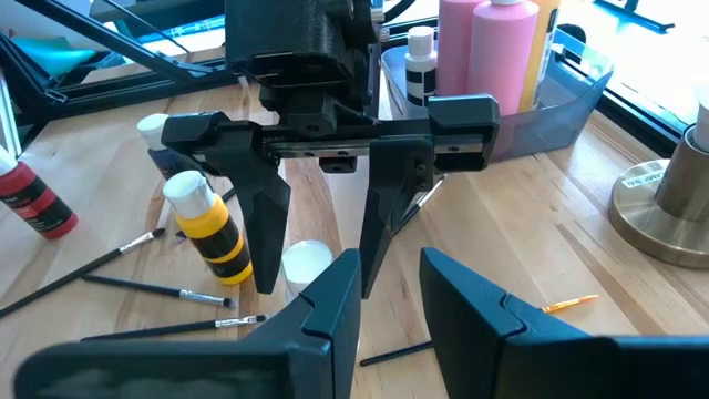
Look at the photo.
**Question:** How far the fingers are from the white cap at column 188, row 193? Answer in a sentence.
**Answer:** Measured at the fingertips, my distance to the white cap at column 188, row 193 is 17.4 centimetres.

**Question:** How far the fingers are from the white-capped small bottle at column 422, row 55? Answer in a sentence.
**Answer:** Measured at the fingertips, my distance to the white-capped small bottle at column 422, row 55 is 28.2 centimetres.

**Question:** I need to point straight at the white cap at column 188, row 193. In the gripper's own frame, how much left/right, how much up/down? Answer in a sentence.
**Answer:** Aligning the claw with the white cap at column 188, row 193 in the tool frame takes 12.3 centimetres left and 2.2 centimetres down.

